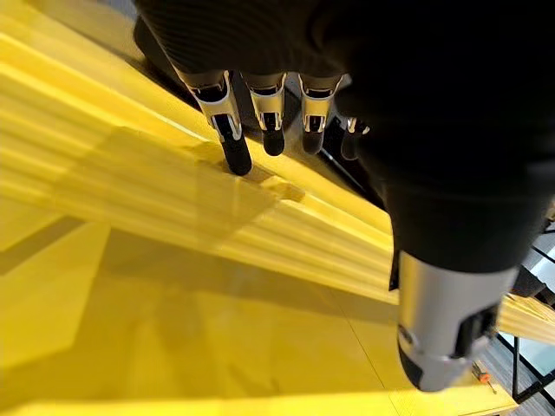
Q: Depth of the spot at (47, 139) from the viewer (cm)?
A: Estimated at 9.9 cm.
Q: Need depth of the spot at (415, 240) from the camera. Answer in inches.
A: The depth is 2.6 in.
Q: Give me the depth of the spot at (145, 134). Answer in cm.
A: 11.2 cm, roughly.
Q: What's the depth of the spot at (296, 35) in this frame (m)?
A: Somewhere near 0.065 m.
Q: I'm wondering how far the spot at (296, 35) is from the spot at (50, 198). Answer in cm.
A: I'd say 11.2 cm.
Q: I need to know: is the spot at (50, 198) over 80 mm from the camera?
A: Yes
